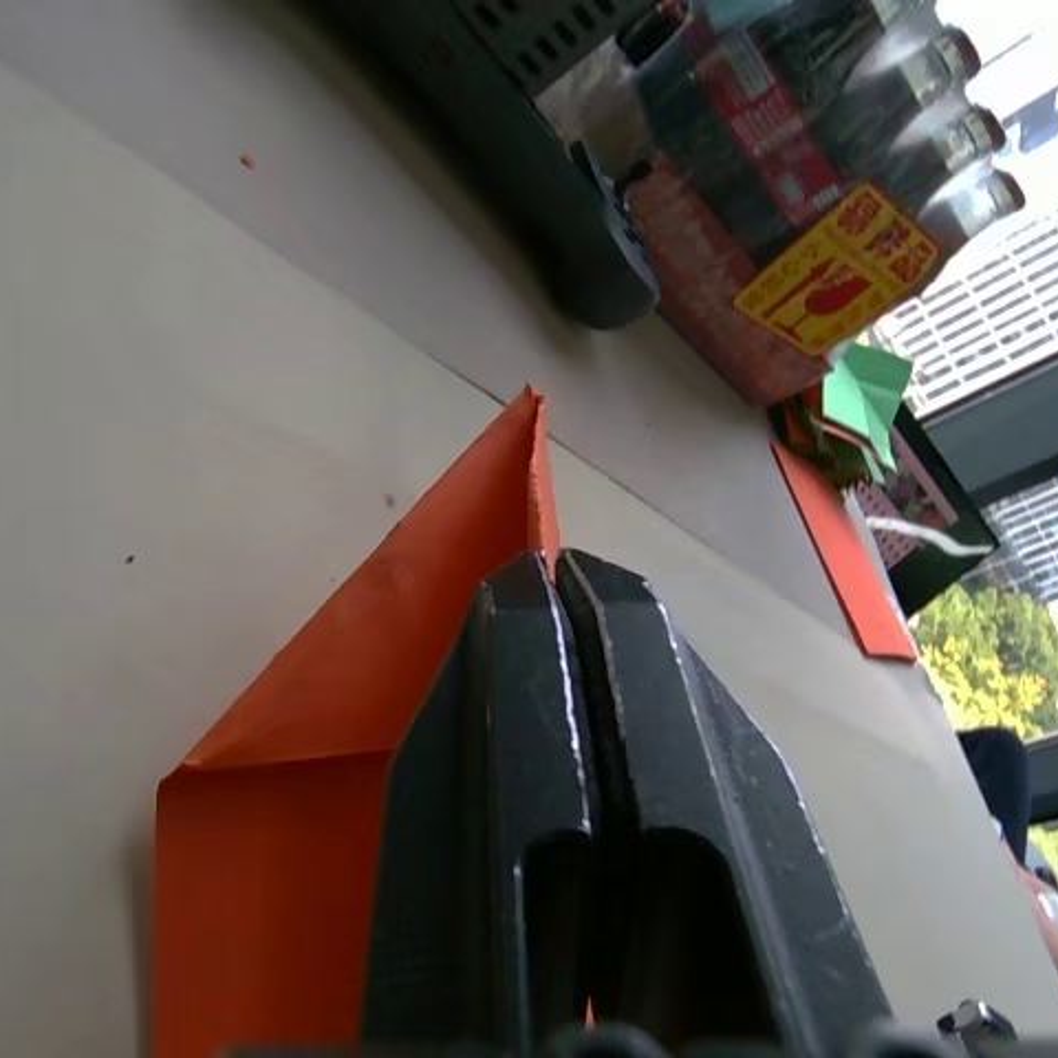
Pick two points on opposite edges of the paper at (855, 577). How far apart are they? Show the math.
Real size ≈ 14.3 cm
Opposite edges: (805, 462), (891, 657)
Apparent size = √((891 - 805)² + (657 - 462)²) = 213 px
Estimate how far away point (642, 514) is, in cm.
30.6
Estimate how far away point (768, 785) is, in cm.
6.5
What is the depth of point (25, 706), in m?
0.103
